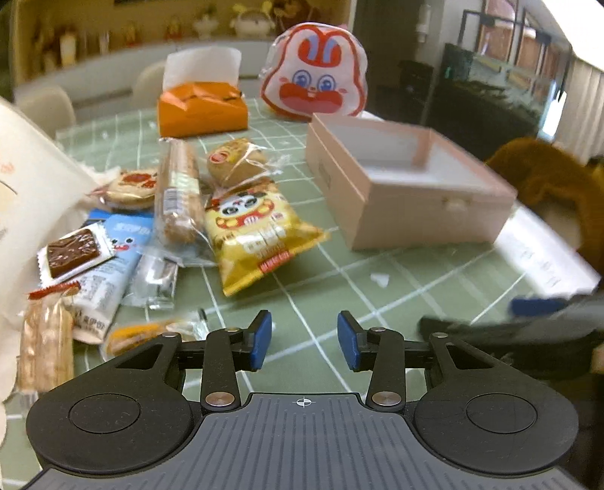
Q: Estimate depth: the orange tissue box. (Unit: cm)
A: 39.4cm
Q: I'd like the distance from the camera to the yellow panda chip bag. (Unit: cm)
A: 19.9cm
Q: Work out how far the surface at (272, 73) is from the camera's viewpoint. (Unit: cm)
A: 47.0cm
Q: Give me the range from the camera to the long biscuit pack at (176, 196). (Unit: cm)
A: 19.6cm
